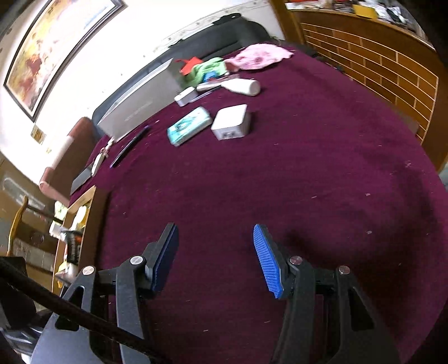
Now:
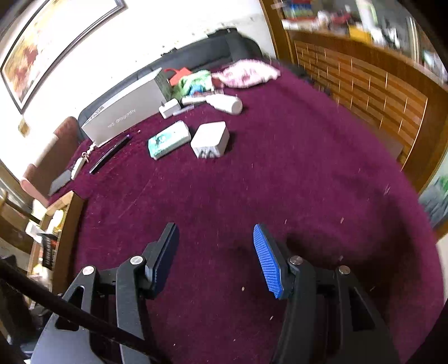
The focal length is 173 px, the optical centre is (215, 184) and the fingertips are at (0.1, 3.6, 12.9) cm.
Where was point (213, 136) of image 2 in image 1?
[235, 118]
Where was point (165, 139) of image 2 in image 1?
[185, 126]
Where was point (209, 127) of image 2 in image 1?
[230, 110]
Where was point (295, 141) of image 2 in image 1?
[315, 118]
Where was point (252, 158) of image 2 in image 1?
[275, 136]
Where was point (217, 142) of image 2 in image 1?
[240, 122]
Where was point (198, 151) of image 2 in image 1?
[221, 133]
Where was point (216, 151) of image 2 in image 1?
[238, 132]
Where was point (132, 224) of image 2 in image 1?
[158, 213]
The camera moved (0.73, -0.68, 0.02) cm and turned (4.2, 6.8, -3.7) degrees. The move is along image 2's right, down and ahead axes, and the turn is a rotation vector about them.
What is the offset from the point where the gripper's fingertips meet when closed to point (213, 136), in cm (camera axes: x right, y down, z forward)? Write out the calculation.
In image 1: (235, 118)
Lens distortion: small
Corrected for the turn = (235, 118) rotated by (-4.2, -6.8, 3.7) degrees = (218, 133)
Disparity in x = 218 - 213 = 5 px, too small to triangulate
Depth ≈ 23.5 cm
Right of the camera = (x - centre x) × depth / focal length = (213 - 215) × 23.5 / 173 = -0.3 cm
Down from the camera = (y - centre y) × depth / focal length = (136 - 184) × 23.5 / 173 = -6.5 cm
From the fingertips = (right, down, depth) - fingertips = (-0.3, -6.5, 23.5) - (0.1, 3.6, 12.9) = (-0.4, -10.1, 10.6) cm
If I closed now, would that point be between the fingertips? no
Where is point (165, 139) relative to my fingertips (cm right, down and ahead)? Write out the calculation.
In image 1: (185, 126)
Lens distortion: small
Corrected for the turn = (185, 126) rotated by (-4.2, -6.8, 3.7) degrees = (168, 136)
Disparity in x = 168 - 165 = 3 px, too small to triangulate
Depth ≈ 28.4 cm
Right of the camera ≈ -8.6 cm
Down from the camera ≈ -7.7 cm
From the fingertips = (right, down, depth) - fingertips = (-8.6, -7.7, 28.4) - (0.1, 3.6, 12.9) = (-8.7, -11.3, 15.5) cm
If I closed now, would that point be between the fingertips? no
